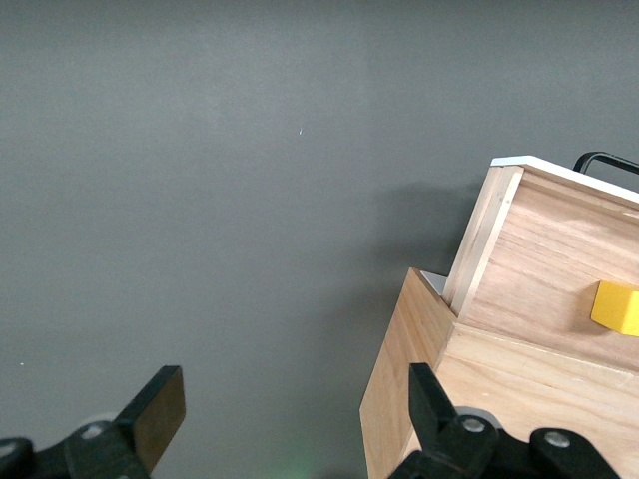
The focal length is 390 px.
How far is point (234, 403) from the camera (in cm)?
64.0
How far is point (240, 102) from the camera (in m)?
0.529
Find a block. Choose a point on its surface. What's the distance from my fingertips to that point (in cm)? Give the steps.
Where the fingertips would meet: at (298, 390), depth ≈ 16.4 cm
Block: at (615, 309), depth ≈ 43.0 cm
Ahead = object depth - fingertip depth = 43.0 - 16.4 = 26.6 cm
Right of the fingertips ≈ 33.9 cm
Down from the fingertips ≈ 1.2 cm
Straight-line distance = √(ahead² + right² + down²) = √(26.6² + 33.9² + 1.2²) = 43.1 cm
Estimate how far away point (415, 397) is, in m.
0.141
